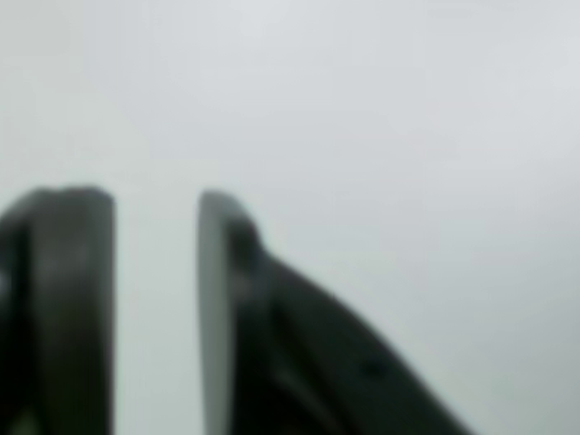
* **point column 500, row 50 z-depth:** 23.5 cm
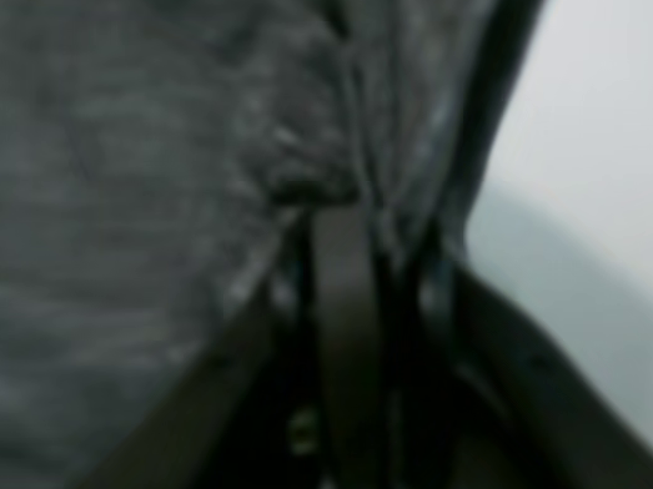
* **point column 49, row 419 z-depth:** 14.4 cm
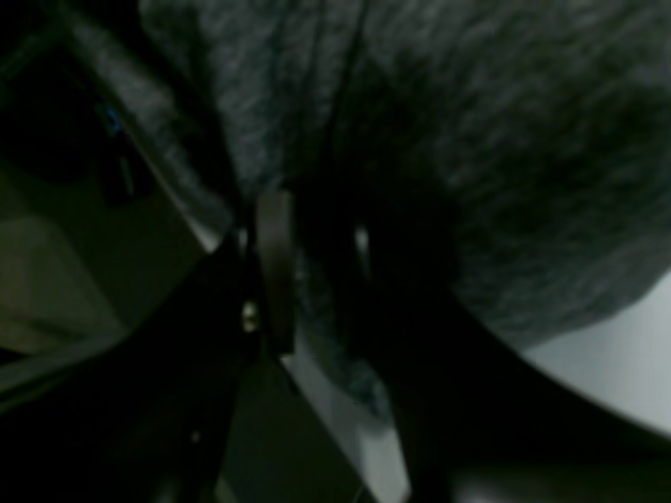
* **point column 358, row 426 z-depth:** 11.4 cm
